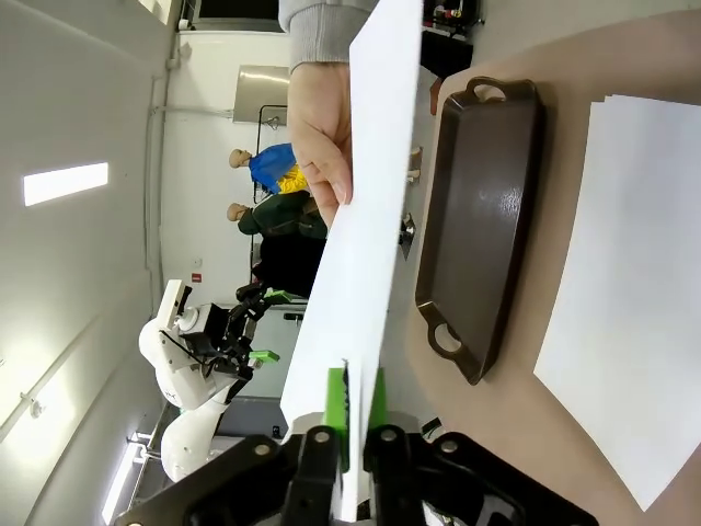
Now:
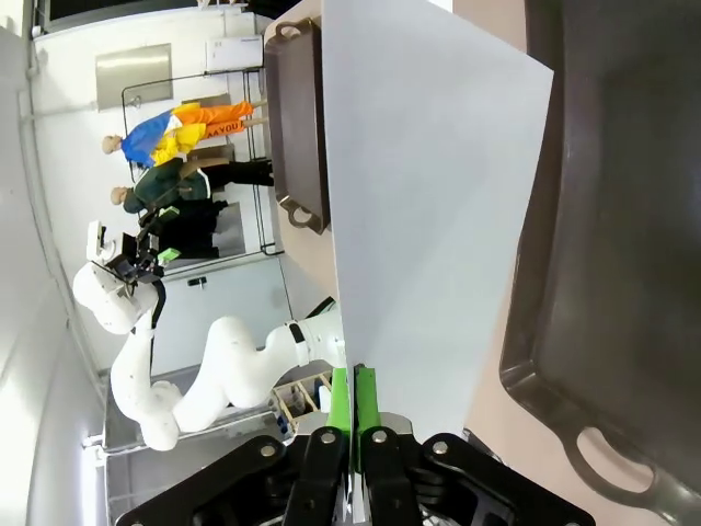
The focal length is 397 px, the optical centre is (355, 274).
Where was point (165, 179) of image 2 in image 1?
[288, 209]
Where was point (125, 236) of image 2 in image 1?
[214, 308]
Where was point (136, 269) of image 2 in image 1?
[218, 353]
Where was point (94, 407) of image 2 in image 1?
[154, 405]
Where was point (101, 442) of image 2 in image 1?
[147, 441]
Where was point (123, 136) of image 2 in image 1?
[253, 154]
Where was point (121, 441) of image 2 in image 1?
hidden
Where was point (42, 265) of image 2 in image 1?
[140, 256]
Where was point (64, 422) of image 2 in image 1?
[115, 413]
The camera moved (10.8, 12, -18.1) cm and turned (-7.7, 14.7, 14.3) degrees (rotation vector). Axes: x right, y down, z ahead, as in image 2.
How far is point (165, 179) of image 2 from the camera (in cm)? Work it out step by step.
Same point in image 1: (288, 209)
Lens distortion: too large to triangulate
Estimated depth: about 306.9 cm
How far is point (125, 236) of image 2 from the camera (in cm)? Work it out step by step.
Same point in image 1: (214, 308)
Lens distortion: too large to triangulate
Estimated depth: about 67.9 cm
